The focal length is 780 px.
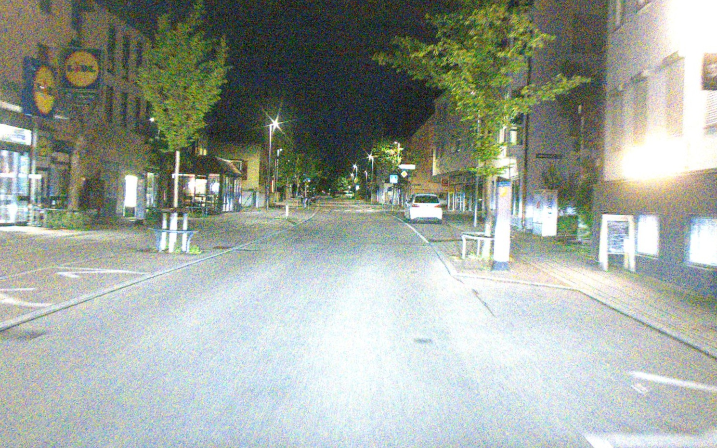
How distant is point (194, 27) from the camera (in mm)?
19244

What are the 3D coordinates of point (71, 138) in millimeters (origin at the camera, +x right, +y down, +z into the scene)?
(-10788, -3060, 29474)

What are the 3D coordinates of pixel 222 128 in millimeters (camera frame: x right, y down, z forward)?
(-11153, -7493, 63740)

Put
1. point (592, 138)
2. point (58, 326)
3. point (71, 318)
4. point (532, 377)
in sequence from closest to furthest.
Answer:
1. point (532, 377)
2. point (58, 326)
3. point (71, 318)
4. point (592, 138)

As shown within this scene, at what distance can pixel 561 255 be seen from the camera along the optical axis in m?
19.6

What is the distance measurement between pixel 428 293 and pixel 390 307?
1.73m

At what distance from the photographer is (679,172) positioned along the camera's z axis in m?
14.2

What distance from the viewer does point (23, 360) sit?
7.39 m

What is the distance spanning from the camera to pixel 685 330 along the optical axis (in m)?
9.01

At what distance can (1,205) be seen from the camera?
2198 centimetres

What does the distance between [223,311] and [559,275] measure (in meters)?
7.37

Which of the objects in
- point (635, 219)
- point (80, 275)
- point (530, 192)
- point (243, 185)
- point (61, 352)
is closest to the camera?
point (61, 352)

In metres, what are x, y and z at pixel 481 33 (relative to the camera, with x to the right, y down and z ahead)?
(2.79, -4.11, 17.35)

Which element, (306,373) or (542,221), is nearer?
(306,373)

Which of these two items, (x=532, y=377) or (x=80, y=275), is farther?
(x=80, y=275)

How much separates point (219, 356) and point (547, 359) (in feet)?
10.5

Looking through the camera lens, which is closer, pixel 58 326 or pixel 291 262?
pixel 58 326

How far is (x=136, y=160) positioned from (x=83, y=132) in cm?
1483

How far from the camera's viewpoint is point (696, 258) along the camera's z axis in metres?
13.3

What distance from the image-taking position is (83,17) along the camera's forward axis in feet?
109

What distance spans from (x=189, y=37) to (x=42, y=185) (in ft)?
26.8

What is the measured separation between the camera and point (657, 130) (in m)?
15.6

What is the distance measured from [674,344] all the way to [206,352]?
4.96m
